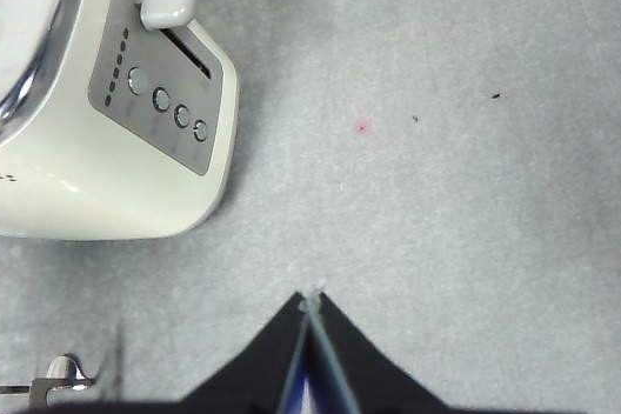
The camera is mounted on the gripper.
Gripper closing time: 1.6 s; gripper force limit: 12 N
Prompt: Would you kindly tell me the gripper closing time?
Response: The gripper closing time is 1.6 s.

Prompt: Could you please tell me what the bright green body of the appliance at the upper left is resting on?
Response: The appliance's body is actually cream rather than bright green, and it is resting on a grey surface.

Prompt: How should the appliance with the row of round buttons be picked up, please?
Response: Unplugged and cool, with a firm grip

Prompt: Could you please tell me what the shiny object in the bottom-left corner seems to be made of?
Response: It seems to be made of metal.

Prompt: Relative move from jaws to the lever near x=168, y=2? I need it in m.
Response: left by 0.074, then up by 0.068, then forward by 0.167

